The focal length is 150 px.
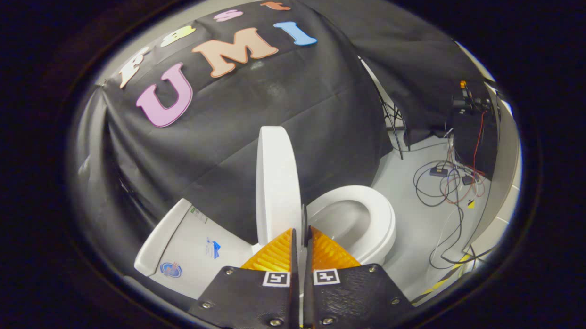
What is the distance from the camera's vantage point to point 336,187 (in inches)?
33.59

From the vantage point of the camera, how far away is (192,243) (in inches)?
10.44

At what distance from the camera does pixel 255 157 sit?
695mm

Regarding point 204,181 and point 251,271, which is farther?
point 204,181

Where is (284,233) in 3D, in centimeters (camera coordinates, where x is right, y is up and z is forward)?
(-0.8, -6.9, 12.3)

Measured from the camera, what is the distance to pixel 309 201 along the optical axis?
82.2cm

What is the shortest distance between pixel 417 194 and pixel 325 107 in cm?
77.3

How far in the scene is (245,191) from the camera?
717 mm

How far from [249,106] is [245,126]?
0.11 meters

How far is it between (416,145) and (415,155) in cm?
15.6

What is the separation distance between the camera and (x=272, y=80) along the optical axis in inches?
24.93

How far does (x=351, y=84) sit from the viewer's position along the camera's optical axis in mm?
747

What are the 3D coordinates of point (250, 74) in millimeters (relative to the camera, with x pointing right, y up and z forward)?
(-204, 488, 592)

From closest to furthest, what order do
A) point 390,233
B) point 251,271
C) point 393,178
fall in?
point 251,271 < point 390,233 < point 393,178

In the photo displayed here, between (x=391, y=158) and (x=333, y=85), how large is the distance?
825 mm

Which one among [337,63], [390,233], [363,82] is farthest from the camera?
[363,82]

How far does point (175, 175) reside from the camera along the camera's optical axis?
1.949 feet

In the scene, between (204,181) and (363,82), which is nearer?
(204,181)

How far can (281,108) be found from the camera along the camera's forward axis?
2.225 ft

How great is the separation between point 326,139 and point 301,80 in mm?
377

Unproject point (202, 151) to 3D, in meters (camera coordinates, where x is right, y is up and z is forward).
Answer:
(-0.415, 0.071, 0.621)

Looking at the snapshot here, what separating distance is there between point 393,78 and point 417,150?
67.1 cm

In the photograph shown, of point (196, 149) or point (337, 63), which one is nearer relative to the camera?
point (196, 149)
